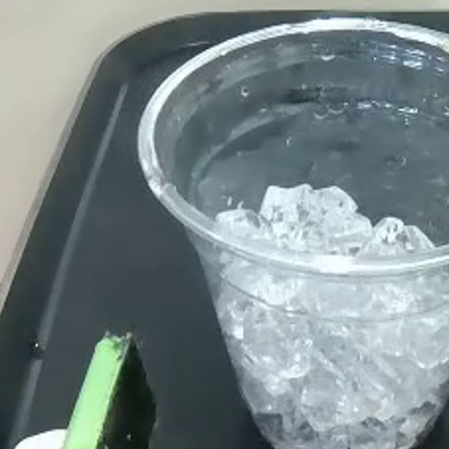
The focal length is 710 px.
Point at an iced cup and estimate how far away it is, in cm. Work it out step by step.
Pixel: (366, 119)
Edge pixels: (235, 371), (414, 28)
Apparent size = √((414 − 235)² + (371 − 28)²) = 387 px
Real size ≈ 10.3 cm
Distance = focal length × real size ÷ apparent size = 710 × 10.3 ÷ 387 = 18.9 cm
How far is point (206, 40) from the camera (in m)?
0.39
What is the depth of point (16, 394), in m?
0.21
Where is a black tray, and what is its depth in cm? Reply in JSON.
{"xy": [107, 262], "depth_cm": 26.3}
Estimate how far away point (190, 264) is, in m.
0.26
